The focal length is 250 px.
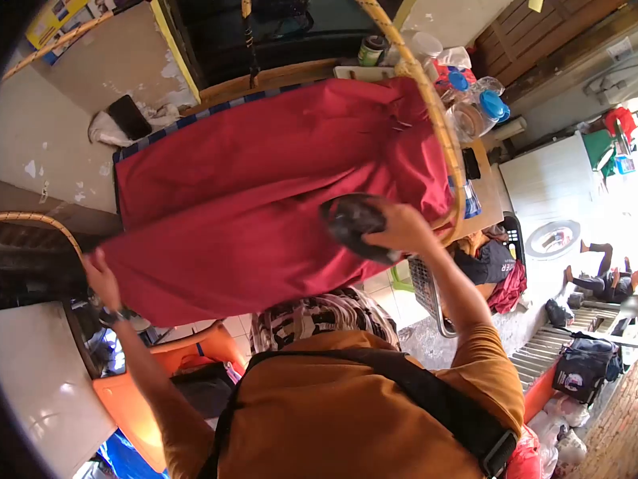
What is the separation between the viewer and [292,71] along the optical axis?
0.586 meters

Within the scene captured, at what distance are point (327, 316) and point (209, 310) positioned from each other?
0.352 meters

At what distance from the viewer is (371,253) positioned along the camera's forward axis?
1.701 ft

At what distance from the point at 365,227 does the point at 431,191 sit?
0.290m

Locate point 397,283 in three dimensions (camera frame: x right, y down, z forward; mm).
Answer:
(436, 250, 1317)

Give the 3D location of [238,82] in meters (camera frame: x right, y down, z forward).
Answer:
(-0.254, -0.460, 0.600)

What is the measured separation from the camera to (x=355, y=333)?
1.149 feet

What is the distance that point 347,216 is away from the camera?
39.2 centimetres

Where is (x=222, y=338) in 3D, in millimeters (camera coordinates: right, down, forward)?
(-375, 375, 837)

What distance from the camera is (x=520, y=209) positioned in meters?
1.337

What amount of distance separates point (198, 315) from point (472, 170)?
90.9 centimetres

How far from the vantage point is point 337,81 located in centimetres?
59.8

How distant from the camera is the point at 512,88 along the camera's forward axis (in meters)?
0.935

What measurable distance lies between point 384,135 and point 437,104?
26.1 centimetres

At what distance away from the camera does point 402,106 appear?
58.3cm

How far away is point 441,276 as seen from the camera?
34.0cm
